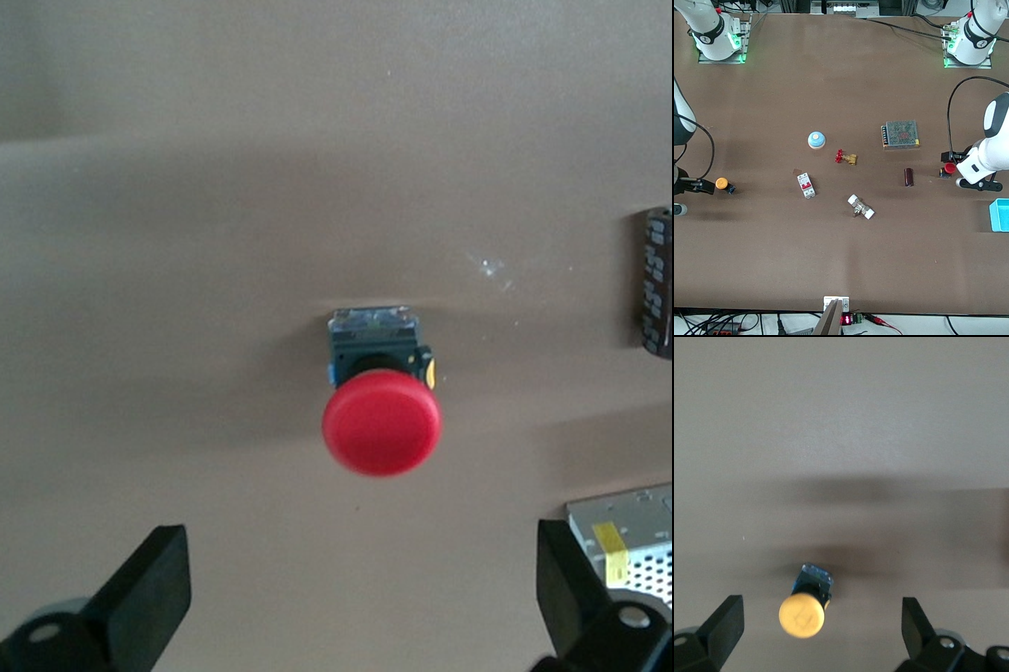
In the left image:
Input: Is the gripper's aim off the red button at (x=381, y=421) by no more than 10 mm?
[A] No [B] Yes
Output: [A] No
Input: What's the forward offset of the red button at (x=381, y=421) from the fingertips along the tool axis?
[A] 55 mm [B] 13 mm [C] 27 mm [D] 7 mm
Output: [C] 27 mm
